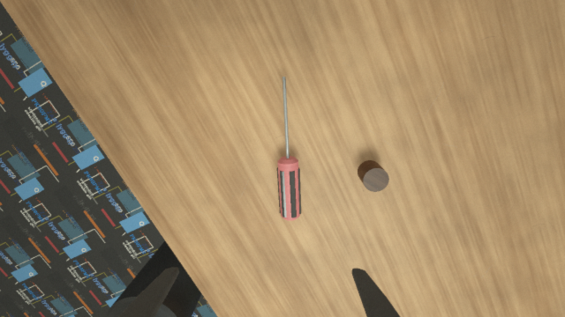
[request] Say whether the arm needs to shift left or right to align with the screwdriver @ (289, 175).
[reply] Right.
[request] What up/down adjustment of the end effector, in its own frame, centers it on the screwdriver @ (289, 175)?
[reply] 0.010 m up.
